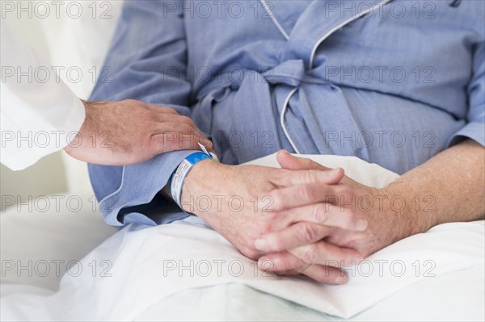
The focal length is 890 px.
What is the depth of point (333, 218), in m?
0.925
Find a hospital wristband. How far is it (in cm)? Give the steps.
Location: (183, 173)
Opposite edges: (170, 194), (204, 148)
Span in pixels = √((204 − 170)² + (194 − 148)²) = 57 px
True span ≈ 6.5 cm
Depth = focal length × true span ÷ span in pixels = 890 × 6.5 ÷ 57 = 101.5 cm
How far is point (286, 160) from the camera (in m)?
0.973
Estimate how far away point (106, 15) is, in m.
1.259
